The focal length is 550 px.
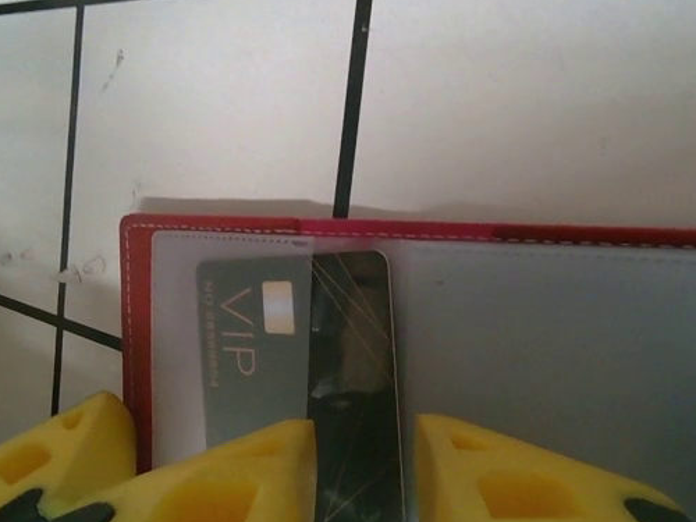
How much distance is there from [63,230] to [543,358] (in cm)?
14.8

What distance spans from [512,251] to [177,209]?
9.0cm

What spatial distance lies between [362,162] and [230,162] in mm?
38

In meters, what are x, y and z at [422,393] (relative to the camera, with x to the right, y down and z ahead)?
(0.015, 0.026, 0.109)

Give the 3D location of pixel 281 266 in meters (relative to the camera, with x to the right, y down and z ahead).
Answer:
(-0.014, 0.001, 0.121)

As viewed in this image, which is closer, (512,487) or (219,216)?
(512,487)

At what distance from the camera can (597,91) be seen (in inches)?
3.68

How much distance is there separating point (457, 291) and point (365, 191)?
30 mm

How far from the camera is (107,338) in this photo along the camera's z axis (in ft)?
0.540

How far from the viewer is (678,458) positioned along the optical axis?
0.291 ft

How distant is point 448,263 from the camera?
0.106 metres

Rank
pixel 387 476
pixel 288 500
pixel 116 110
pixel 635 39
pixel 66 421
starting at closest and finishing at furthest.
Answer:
pixel 288 500, pixel 635 39, pixel 387 476, pixel 66 421, pixel 116 110

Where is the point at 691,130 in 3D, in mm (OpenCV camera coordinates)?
(55, -21, 87)

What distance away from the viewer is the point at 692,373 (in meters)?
0.088

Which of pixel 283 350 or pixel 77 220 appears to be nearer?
pixel 283 350

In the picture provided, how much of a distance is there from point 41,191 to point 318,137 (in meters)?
0.109

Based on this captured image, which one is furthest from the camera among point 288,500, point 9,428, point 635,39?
point 9,428

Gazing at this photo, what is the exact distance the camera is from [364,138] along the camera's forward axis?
4.61 inches

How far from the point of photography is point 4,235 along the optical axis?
19.1cm

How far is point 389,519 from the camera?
11.3 cm

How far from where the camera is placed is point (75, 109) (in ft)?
0.548

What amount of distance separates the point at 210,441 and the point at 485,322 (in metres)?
0.076

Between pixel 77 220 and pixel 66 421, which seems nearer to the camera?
pixel 66 421
